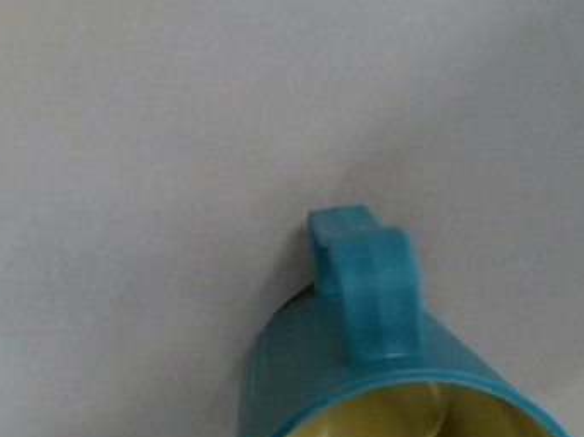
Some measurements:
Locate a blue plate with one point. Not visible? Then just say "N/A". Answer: N/A
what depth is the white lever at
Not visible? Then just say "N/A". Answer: N/A
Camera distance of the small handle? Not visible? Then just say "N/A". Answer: Approx. 13.9 cm
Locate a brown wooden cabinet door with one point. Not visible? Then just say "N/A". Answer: N/A
